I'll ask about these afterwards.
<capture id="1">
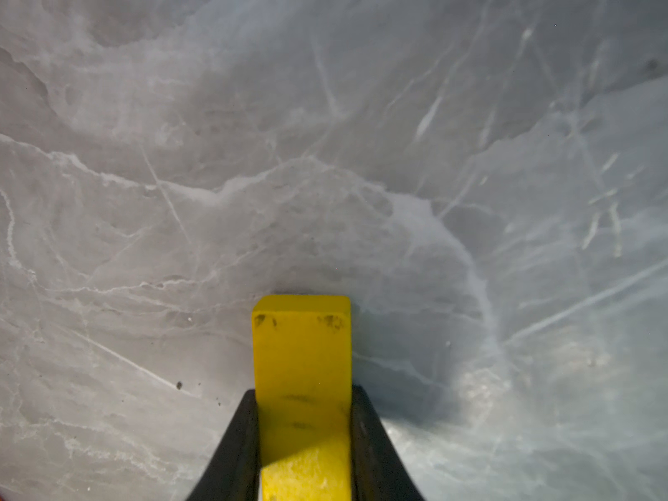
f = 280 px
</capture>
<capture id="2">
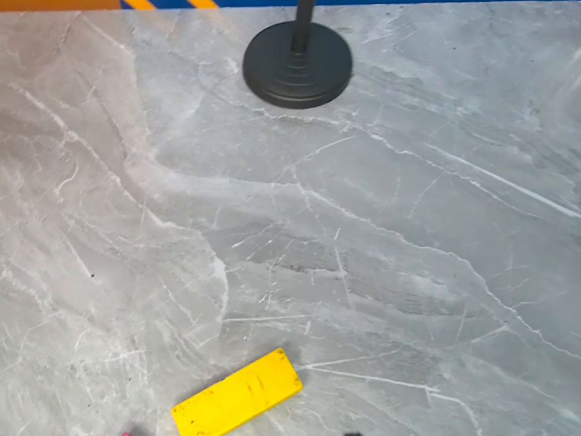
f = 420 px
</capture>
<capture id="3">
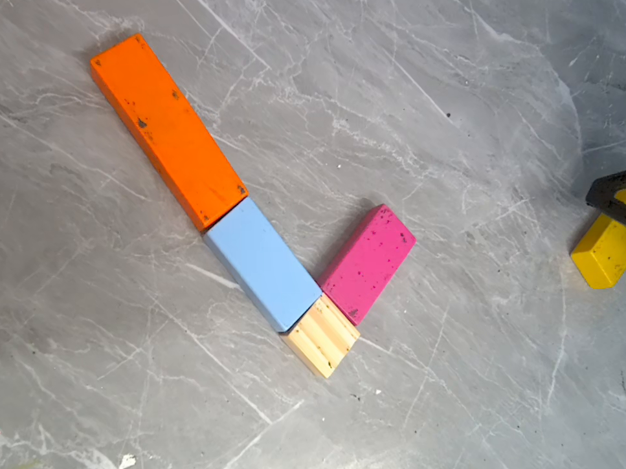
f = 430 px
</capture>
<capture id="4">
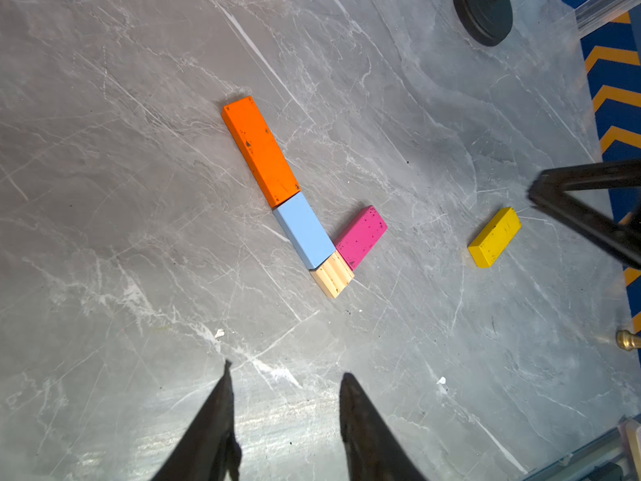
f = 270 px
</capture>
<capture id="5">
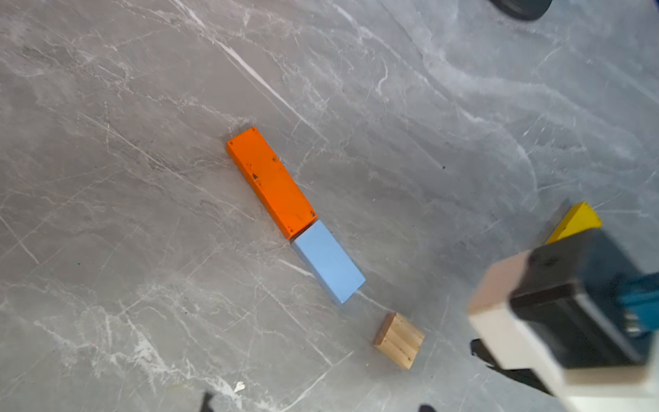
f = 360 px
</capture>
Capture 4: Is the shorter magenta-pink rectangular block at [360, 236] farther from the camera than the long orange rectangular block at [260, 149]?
Yes
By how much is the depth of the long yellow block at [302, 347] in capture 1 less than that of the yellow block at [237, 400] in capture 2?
20.8 cm
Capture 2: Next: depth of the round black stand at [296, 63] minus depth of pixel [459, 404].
12.9 cm
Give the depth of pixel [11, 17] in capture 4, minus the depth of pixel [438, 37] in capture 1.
8.5 cm
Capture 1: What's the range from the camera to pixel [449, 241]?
8.6 cm
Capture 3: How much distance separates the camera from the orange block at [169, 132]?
20.7 cm
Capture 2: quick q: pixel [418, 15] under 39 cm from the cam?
No
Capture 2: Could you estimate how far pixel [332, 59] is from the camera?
46.8 cm
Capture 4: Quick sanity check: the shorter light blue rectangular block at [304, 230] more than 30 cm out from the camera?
No
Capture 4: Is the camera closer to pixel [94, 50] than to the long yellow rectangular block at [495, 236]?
Yes
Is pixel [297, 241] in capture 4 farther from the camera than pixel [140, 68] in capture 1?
Yes
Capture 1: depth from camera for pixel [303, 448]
8.6 cm
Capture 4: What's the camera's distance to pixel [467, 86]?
40.0 cm
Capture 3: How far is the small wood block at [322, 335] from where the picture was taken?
21.9 cm
